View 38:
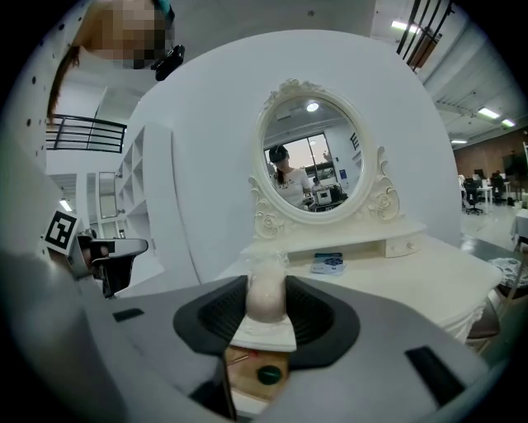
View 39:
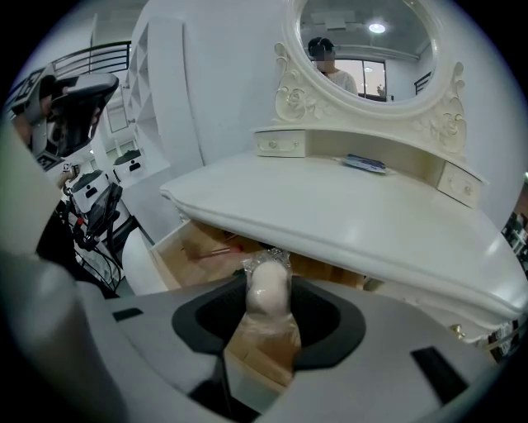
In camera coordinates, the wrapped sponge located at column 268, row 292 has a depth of 8.9cm.
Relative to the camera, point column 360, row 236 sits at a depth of 9.9cm.
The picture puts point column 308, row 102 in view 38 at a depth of 47.4cm.
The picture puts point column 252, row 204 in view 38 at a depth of 63.5cm.
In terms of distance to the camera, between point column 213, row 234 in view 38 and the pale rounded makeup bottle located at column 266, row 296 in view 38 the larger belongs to point column 213, row 234 in view 38.
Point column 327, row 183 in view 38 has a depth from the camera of 51.1cm.
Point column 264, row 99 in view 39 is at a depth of 40.3cm.
